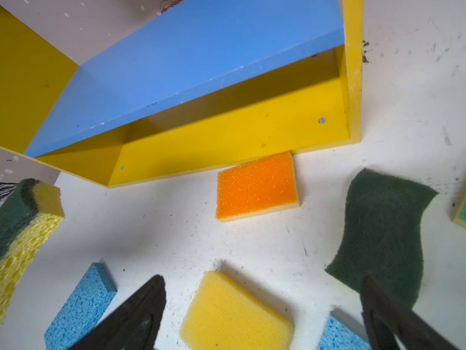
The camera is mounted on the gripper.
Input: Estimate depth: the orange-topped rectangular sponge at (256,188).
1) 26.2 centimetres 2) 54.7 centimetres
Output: 1) 26.2 centimetres
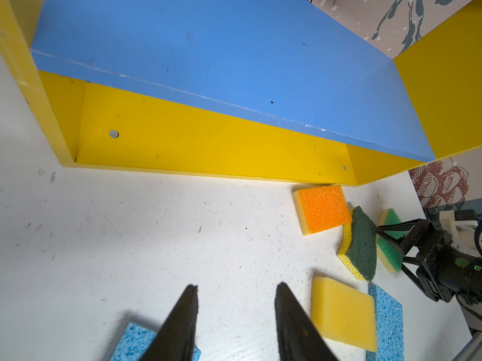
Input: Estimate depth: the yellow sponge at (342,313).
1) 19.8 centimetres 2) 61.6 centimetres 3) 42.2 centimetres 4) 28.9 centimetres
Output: 4) 28.9 centimetres
